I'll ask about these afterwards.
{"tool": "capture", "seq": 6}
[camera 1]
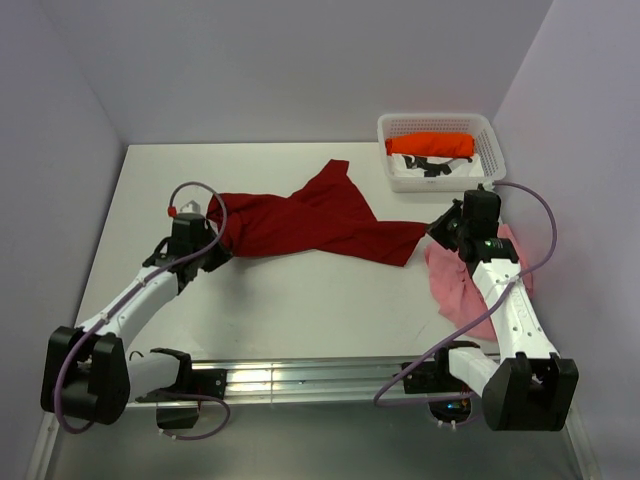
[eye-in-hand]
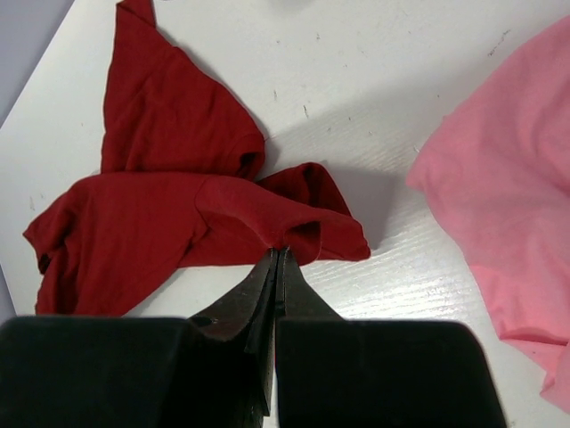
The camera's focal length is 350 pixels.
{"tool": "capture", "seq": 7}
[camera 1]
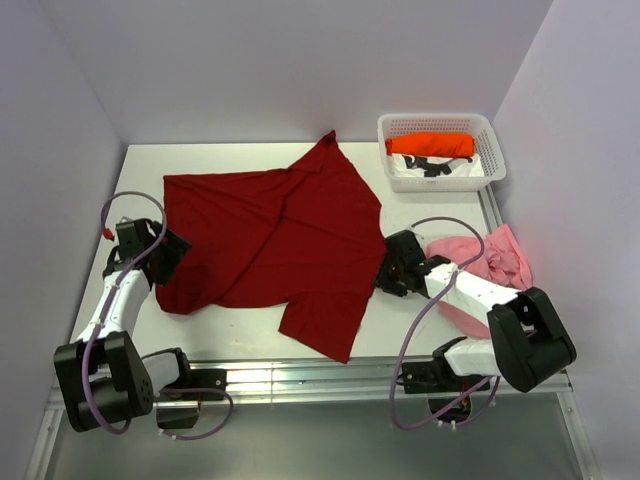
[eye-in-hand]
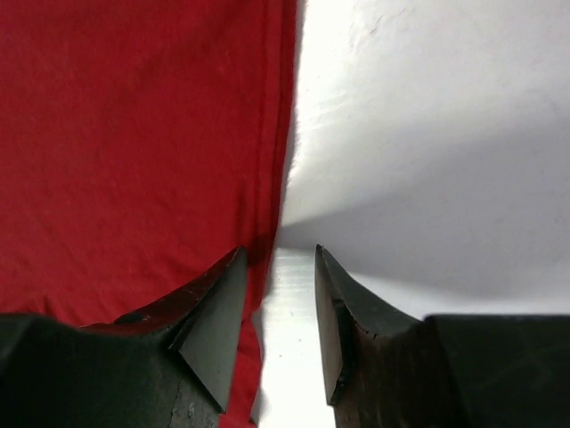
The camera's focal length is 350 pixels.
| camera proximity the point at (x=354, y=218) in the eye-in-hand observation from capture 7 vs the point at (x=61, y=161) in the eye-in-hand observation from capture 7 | The point at (x=354, y=218) in the eye-in-hand observation from capture 7. |
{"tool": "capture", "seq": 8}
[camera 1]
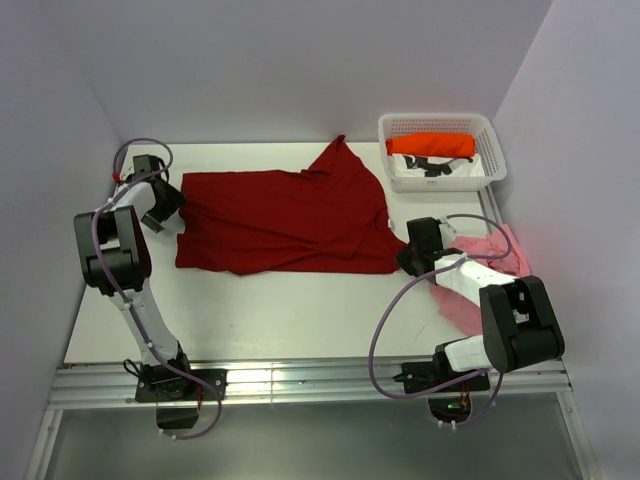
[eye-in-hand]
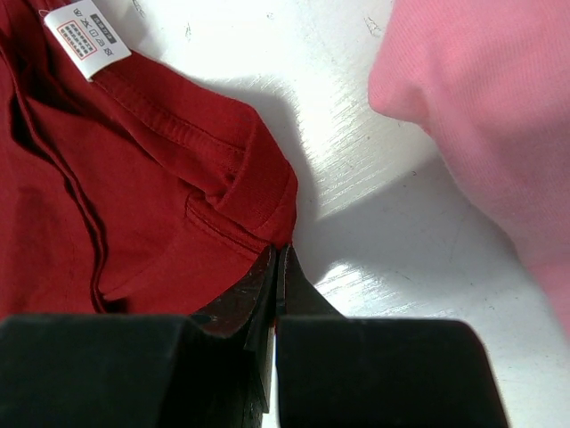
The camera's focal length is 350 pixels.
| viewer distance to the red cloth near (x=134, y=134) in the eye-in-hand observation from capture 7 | 15cm. |
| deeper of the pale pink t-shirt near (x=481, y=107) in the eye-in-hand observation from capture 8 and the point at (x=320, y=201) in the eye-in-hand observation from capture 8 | The point at (x=320, y=201) in the eye-in-hand observation from capture 8. |
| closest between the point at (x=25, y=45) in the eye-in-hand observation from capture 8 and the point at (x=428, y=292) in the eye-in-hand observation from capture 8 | The point at (x=428, y=292) in the eye-in-hand observation from capture 8. |
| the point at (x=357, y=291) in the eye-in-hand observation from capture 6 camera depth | 31cm. |
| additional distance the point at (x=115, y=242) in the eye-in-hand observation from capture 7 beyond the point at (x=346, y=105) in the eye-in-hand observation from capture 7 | 7cm. |
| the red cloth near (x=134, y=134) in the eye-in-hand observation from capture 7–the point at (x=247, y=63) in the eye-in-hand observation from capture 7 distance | 6cm. |
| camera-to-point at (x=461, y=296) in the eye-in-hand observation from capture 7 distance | 14cm. |
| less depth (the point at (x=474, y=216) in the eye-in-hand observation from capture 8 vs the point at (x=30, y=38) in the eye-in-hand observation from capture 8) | The point at (x=474, y=216) in the eye-in-hand observation from capture 8. |
